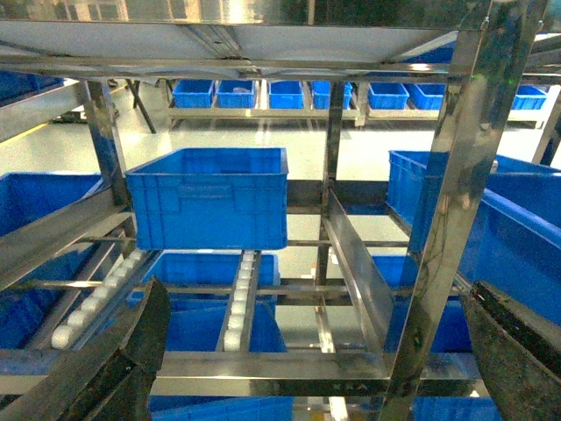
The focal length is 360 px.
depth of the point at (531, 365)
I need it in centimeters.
7.2
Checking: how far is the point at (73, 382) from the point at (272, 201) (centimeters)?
64.2
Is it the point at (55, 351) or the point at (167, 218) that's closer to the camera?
point at (55, 351)
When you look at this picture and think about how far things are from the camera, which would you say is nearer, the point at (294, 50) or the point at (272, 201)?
point at (294, 50)
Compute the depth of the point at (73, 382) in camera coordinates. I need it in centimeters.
6.8
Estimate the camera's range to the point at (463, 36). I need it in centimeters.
25.5
